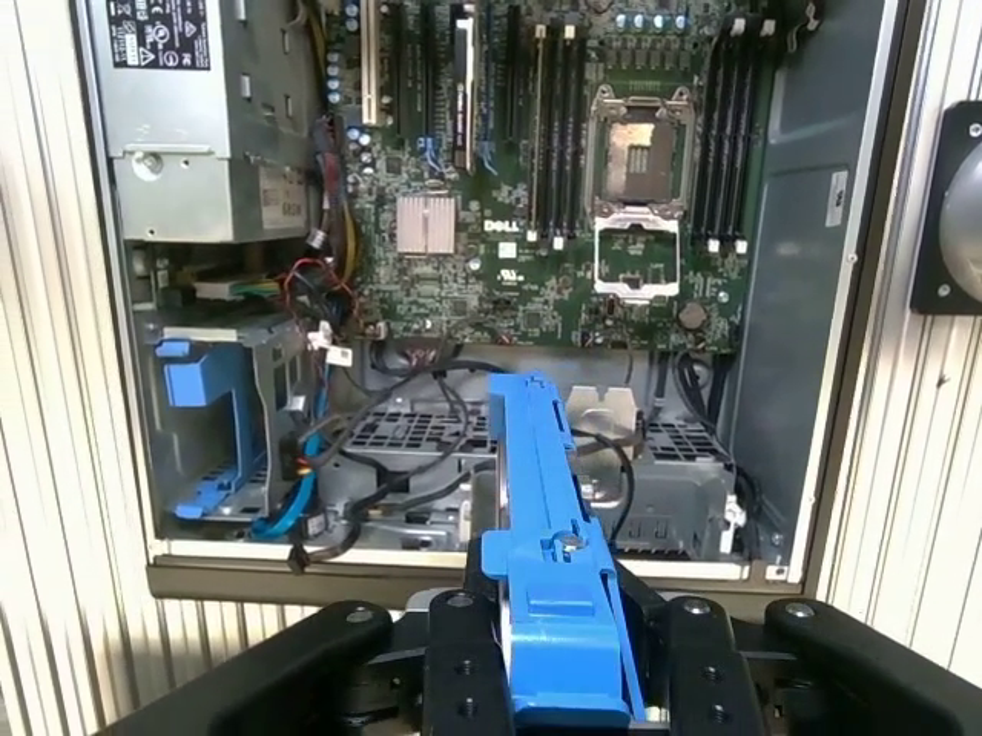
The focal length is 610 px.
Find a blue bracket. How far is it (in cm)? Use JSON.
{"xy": [574, 673], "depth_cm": 9.9}
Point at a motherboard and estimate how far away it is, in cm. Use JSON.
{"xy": [554, 160], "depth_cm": 45.4}
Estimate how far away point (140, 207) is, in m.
0.333
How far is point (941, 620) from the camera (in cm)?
56.5
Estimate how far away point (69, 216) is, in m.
0.512
